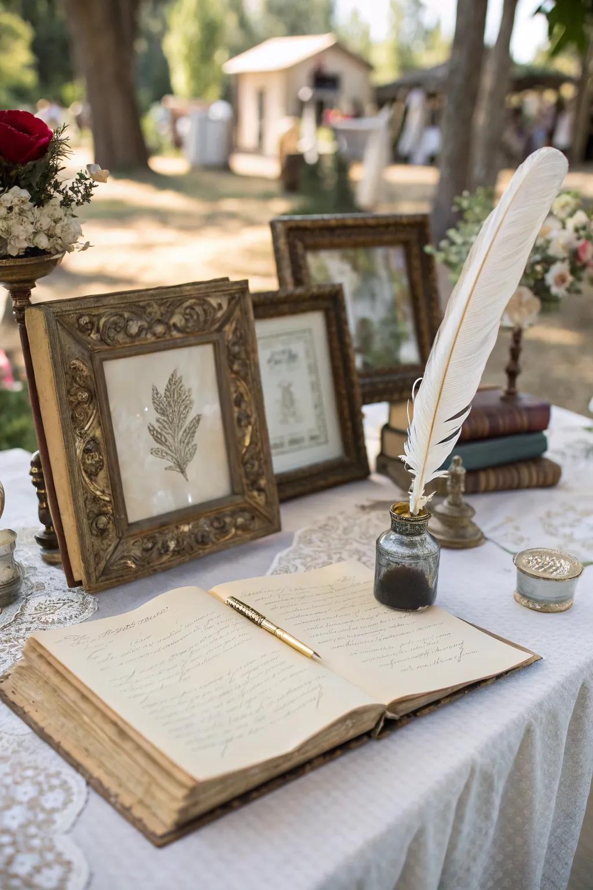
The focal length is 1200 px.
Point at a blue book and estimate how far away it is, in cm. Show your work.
Location: (478, 448)
Edge pixels: (381, 445), (545, 450)
Span in pixels = sqrt((545 - 381)^2 + (450 - 445)^2) = 164 px
Real span: about 16.2 cm
Depth = focal length * real span / span in pixels = 1200 * 16.2 / 164 = 118.5 cm
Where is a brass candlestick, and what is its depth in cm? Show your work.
Location: (43, 514)
Edge pixels: (35, 452), (51, 564)
Span in pixels = sqrt((51 - 35)^2 + (564 - 452)^2) = 113 px
Real span: about 9.6 cm
Depth = focal length * real span / span in pixels = 1200 * 9.6 / 113 = 101.9 cm
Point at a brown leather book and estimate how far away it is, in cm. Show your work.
Location: (482, 478)
Edge pixels: (377, 471), (558, 476)
Span in pixels = sqrt((558 - 377)^2 + (476 - 471)^2) = 181 px
Real span: about 18.1 cm
Depth = focal length * real span / span in pixels = 1200 * 18.1 / 181 = 120.0 cm
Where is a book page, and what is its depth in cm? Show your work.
Location: (204, 681)
Edge pixels: (36, 635), (380, 710)
Span in pixels = sqrt((380 - 36)^2 + (710 - 635)^2) = 352 px
Real span: about 24.0 cm
Depth = focal length * real span / span in pixels = 1200 * 24.0 / 352 = 81.8 cm
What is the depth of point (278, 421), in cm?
115.2
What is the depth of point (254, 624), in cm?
88.7
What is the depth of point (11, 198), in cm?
89.4
